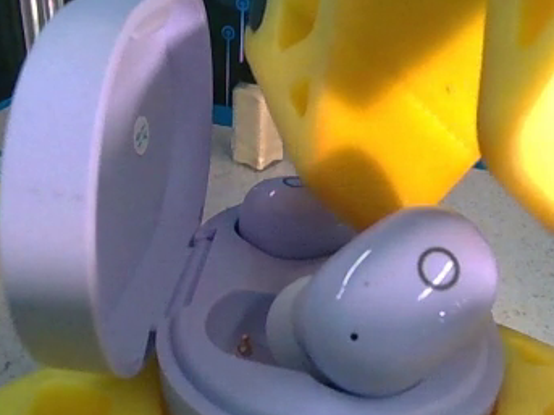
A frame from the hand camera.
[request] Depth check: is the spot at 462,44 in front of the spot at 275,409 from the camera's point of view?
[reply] no
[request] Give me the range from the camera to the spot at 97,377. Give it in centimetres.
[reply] ~7.7 cm
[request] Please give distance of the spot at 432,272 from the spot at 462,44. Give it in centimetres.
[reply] ~4.2 cm
